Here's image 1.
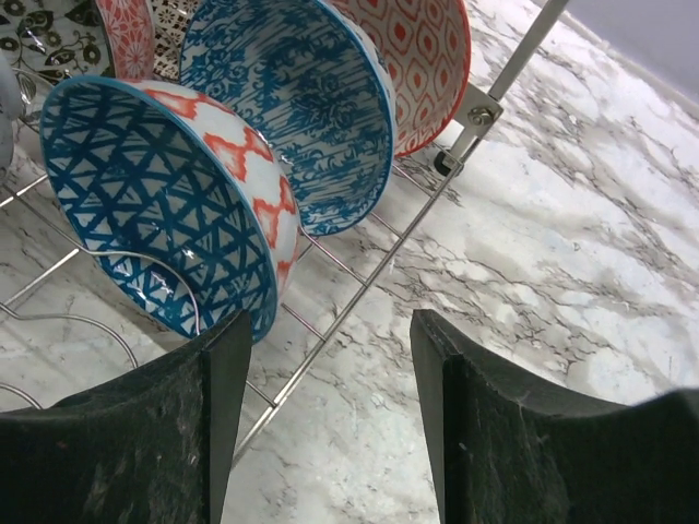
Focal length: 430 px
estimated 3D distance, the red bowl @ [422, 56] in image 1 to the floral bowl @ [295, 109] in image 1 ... 3.4 inches.
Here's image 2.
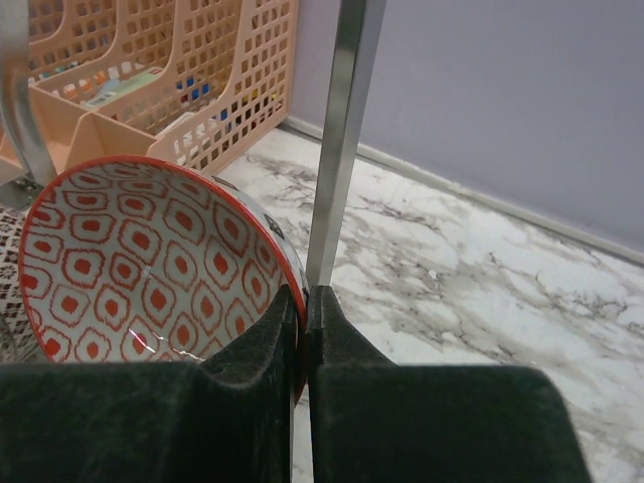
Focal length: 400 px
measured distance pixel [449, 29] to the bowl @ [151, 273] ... 16.6 inches.
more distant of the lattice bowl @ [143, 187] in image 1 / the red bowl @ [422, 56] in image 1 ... The red bowl.
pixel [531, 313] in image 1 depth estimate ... 12.0 inches.
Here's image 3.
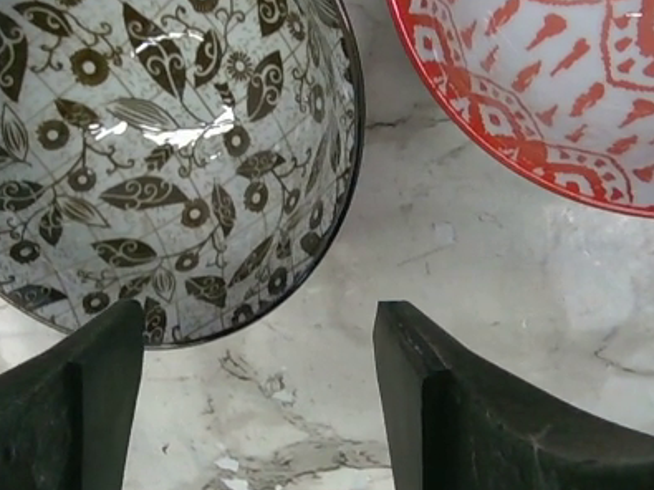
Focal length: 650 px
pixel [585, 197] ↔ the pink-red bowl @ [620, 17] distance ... 2.3 inches.
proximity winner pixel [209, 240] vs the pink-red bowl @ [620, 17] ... The pink-red bowl @ [620, 17].
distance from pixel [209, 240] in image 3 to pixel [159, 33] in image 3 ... 2.4 inches.
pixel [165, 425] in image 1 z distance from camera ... 3.0 inches.
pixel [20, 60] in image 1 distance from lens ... 9.0 inches.
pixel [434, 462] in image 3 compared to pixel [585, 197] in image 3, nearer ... Pixel [434, 462] in image 3.
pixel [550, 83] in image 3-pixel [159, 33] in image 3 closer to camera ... Pixel [550, 83] in image 3.
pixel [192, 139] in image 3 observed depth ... 7.6 inches.
